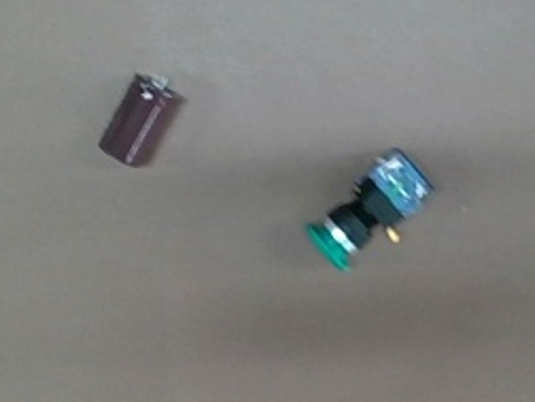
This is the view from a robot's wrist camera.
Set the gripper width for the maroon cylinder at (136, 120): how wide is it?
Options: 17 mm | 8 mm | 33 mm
33 mm
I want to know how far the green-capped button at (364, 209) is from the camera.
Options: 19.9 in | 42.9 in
19.9 in
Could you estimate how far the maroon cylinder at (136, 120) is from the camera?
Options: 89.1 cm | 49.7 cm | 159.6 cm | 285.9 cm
49.7 cm
